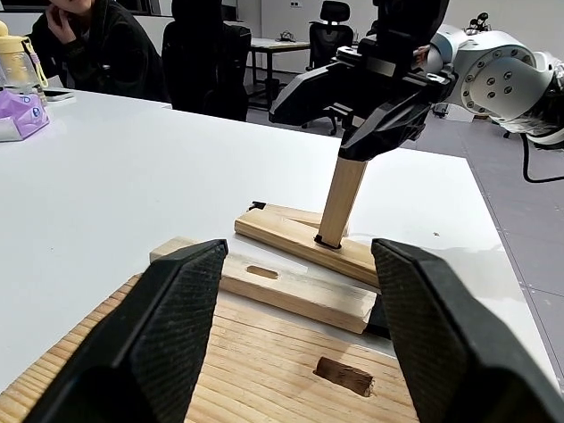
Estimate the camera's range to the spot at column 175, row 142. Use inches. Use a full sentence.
The spot at column 175, row 142 appears at a camera distance of 22.1 in.
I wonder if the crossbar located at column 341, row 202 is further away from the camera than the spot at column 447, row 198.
no
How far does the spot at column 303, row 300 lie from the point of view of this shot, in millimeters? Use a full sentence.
The z-distance from the camera to the spot at column 303, row 300 is 228 mm.
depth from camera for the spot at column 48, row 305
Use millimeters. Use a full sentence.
The distance from the camera to the spot at column 48, row 305 is 234 mm.
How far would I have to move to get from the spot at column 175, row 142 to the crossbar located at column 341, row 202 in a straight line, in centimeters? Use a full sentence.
The actual distance between the spot at column 175, row 142 and the crossbar located at column 341, row 202 is close to 42.5 cm.
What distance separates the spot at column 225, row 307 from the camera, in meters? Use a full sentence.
From where the picture was taken, the spot at column 225, row 307 is about 0.214 m away.
